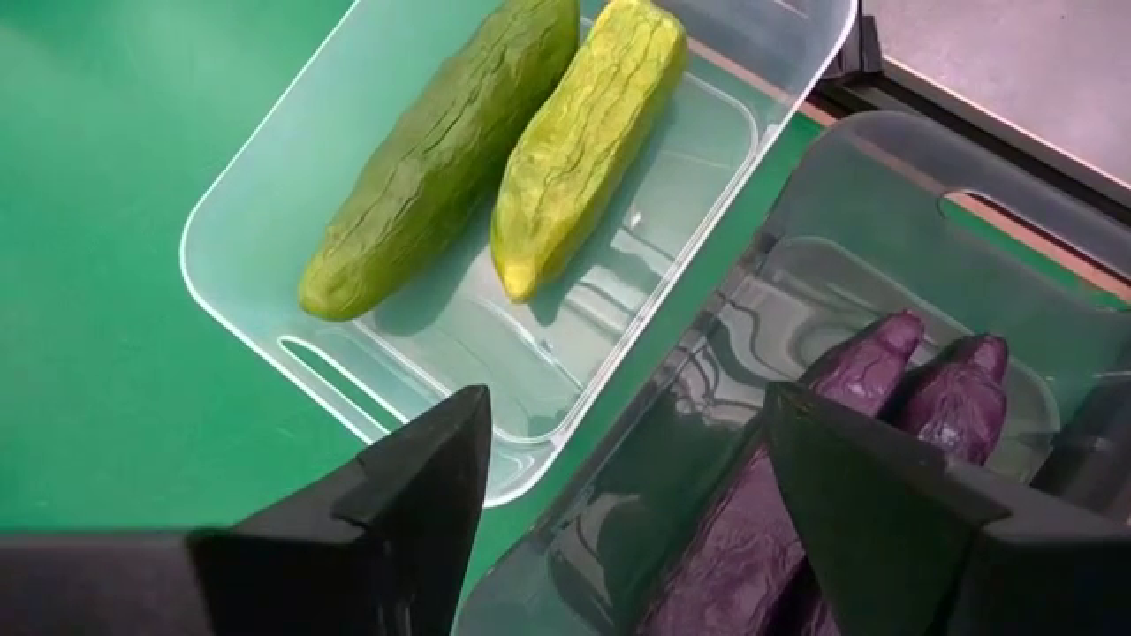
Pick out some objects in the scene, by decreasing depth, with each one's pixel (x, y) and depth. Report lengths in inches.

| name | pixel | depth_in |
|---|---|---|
| green cucumber | [421, 188] | 8.4 |
| yellow cucumber | [566, 166] | 8.0 |
| clear plastic bin | [246, 246] | 7.9 |
| clear plastic bin | [884, 212] | 7.5 |
| purple eggplant | [955, 403] | 7.3 |
| purple eggplant | [748, 552] | 6.9 |

